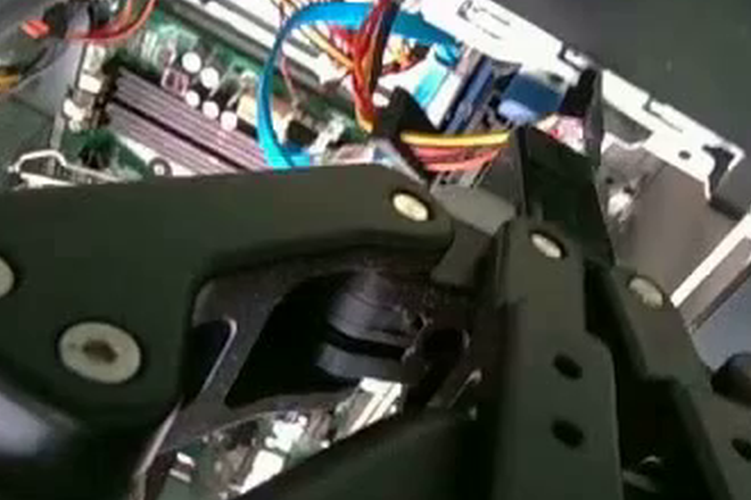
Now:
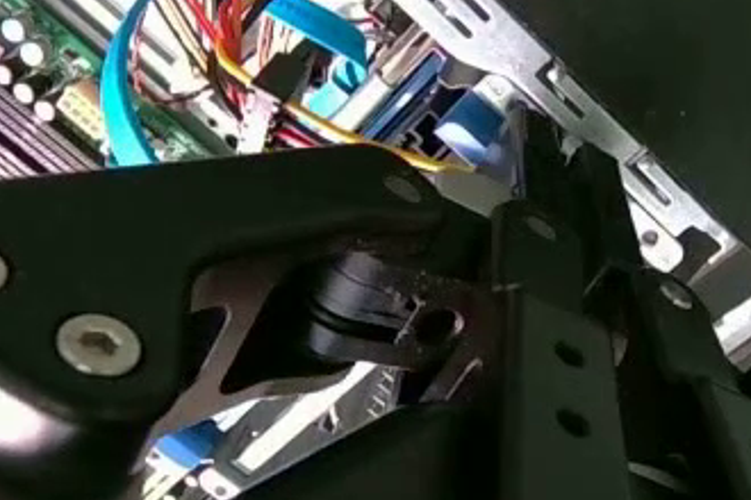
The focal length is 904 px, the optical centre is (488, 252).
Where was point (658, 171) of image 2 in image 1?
[667, 109]
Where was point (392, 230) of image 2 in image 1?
moved
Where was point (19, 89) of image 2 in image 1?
[207, 107]
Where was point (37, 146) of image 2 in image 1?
[231, 148]
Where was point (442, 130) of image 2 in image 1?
[503, 106]
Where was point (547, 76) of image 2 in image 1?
[565, 57]
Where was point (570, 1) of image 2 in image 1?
[564, 4]
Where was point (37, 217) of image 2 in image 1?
on the gripper
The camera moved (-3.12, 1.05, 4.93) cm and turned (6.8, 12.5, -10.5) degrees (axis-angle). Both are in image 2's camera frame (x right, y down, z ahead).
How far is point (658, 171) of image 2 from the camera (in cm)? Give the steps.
In image 1: (667, 109)
Lens distortion: small
With the camera's turn undone = (667, 109) rotated by (-6.8, -12.5, 10.5) degrees = (480, 235)
Shift in x = 480 - 658 = -178 px
Pixels from centre = 480 - 488 = -8 px
Depth = (focal length * move right - pixels from centre * move ahead) / shift = (904 * (-3.12) - (-8) * 4.93) / (-178) = (-2820.48 - (-39.44)) / (-178) = -2781.04 / (-178) = 15.6 cm
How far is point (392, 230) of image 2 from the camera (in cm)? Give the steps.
In image 1: it moved, so can't triangulate
Depth by eye: about 10.8 cm
